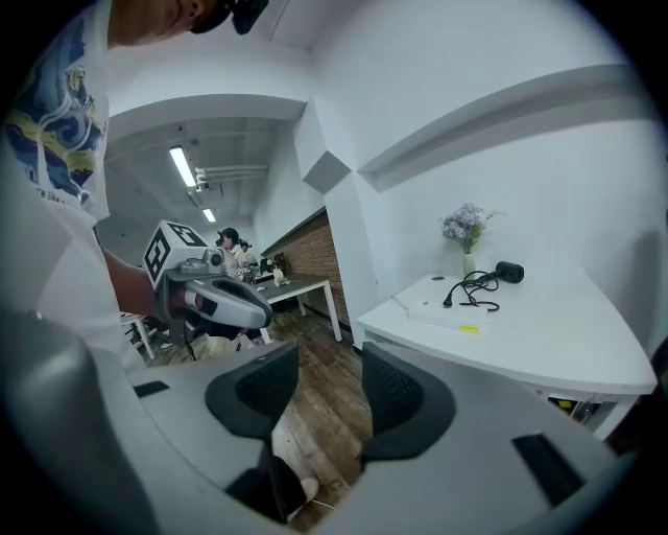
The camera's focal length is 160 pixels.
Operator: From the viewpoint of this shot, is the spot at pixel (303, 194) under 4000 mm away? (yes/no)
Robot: Yes
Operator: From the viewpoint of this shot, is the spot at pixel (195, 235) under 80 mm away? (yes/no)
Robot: No
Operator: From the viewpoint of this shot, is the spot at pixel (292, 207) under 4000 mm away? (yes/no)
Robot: Yes
